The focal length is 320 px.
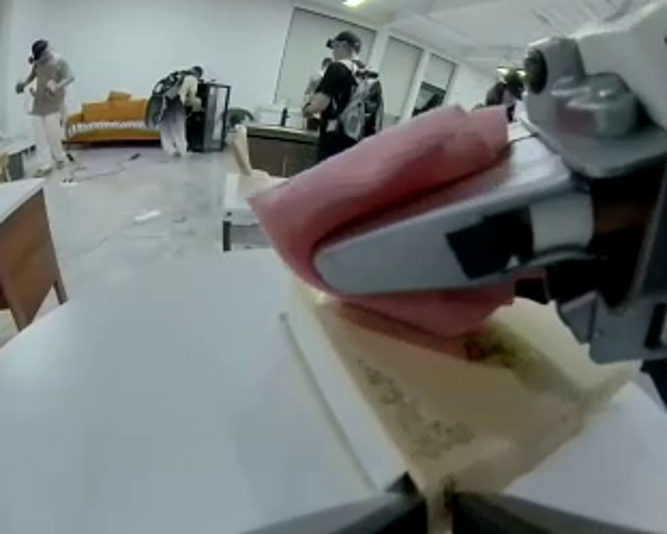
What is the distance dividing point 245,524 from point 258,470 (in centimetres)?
2.5

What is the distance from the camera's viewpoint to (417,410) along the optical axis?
10.7 centimetres

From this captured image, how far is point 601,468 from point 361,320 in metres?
0.179

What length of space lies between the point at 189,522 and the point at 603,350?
197 millimetres

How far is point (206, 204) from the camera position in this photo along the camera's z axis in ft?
10.958

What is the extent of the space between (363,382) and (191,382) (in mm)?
100

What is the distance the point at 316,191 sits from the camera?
0.134m

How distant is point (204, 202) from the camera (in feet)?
11.143

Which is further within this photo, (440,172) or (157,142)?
(157,142)

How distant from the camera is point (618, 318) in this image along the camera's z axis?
0.106m

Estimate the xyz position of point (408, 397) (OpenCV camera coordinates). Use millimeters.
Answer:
(27, 50, 114)

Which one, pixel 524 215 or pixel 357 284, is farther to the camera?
pixel 357 284

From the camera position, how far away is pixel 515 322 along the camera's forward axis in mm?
162

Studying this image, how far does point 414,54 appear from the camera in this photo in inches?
202.24

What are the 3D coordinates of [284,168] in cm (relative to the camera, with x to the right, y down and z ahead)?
(-48.1, -93.0, 319.2)

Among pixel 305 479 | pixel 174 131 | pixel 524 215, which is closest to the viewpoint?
pixel 524 215

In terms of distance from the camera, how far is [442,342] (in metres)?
0.147

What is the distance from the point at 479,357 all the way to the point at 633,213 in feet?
0.307

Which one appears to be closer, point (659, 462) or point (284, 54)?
point (659, 462)

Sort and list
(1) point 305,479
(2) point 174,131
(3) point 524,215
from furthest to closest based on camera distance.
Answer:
(2) point 174,131 → (1) point 305,479 → (3) point 524,215

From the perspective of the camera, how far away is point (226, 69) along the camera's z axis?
5287mm

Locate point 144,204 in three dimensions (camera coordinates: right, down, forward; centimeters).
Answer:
(-180.4, -62.2, 313.3)

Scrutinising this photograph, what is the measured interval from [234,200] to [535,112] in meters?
0.940
